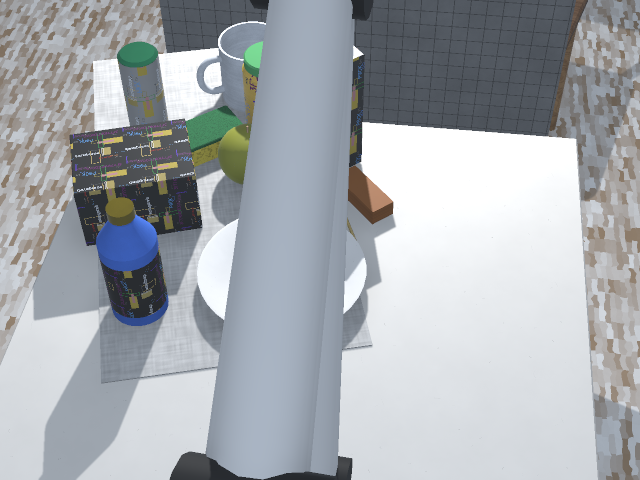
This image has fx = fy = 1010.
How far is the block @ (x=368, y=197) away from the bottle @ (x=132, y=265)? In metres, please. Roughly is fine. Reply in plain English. They're about 0.3 m apart.
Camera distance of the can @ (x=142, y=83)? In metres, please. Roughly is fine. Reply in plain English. Close to 1.3 m.
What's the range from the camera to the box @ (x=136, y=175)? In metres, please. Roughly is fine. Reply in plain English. Its depth is about 1.2 m.
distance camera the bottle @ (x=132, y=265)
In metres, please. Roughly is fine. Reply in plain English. I'd say 1.1 m.
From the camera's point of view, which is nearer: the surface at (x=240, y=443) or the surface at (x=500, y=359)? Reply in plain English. The surface at (x=240, y=443) sits closer.
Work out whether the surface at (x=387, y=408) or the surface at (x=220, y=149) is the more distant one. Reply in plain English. The surface at (x=220, y=149) is the more distant one.
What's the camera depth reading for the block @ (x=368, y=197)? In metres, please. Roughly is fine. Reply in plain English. It's roughly 1.3 m from the lens.
